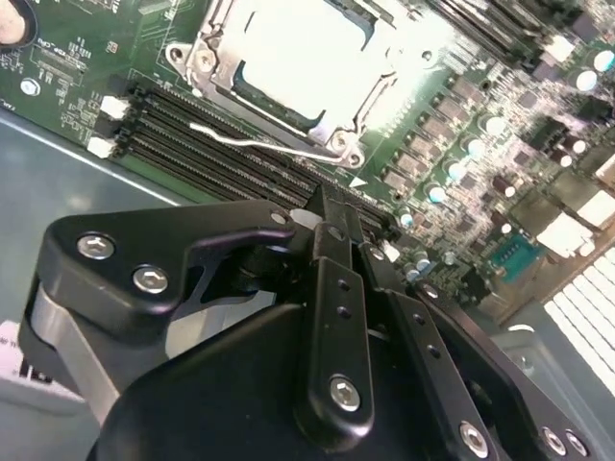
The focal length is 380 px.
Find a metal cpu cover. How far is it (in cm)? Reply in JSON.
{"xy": [302, 69], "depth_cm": 16.2}
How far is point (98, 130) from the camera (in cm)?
16.3
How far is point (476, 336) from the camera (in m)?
0.104
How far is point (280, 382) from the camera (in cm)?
6.7
